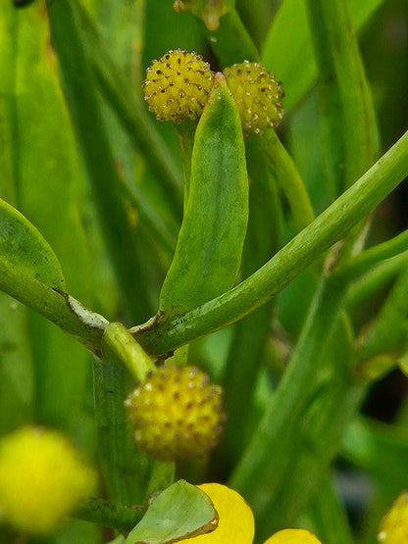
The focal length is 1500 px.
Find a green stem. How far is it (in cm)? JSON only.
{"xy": [117, 435], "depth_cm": 18.3}
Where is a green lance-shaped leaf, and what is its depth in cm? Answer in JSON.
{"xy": [211, 209], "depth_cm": 17.4}
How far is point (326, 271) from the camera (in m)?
0.205
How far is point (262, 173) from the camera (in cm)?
21.6
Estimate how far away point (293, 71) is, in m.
0.244
